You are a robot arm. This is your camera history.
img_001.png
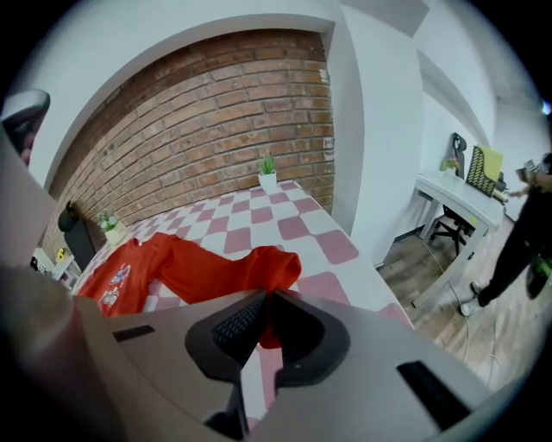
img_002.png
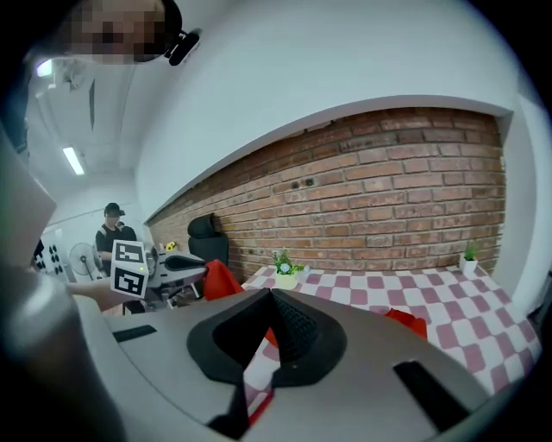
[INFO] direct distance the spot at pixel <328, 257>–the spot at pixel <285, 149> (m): 0.575
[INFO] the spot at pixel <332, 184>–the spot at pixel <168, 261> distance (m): 0.621
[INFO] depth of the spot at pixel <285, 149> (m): 0.582
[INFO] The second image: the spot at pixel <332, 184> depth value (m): 0.521
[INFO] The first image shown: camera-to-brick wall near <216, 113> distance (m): 0.396
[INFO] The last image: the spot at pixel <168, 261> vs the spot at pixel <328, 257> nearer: spot at pixel <168, 261>
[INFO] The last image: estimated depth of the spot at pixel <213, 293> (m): 0.268
